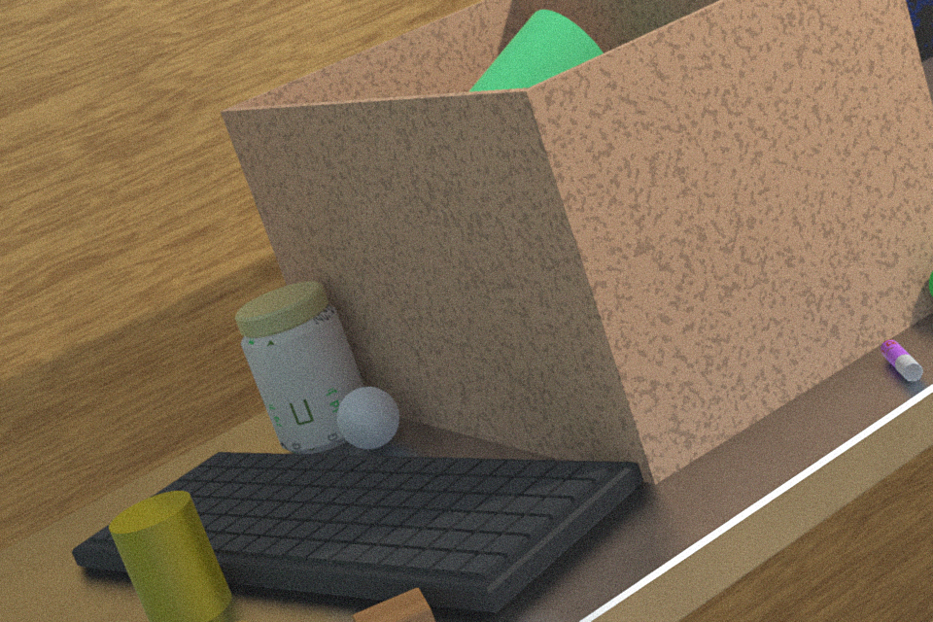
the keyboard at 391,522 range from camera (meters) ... 0.914
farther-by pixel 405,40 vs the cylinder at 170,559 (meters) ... 0.317
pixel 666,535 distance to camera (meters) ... 0.828
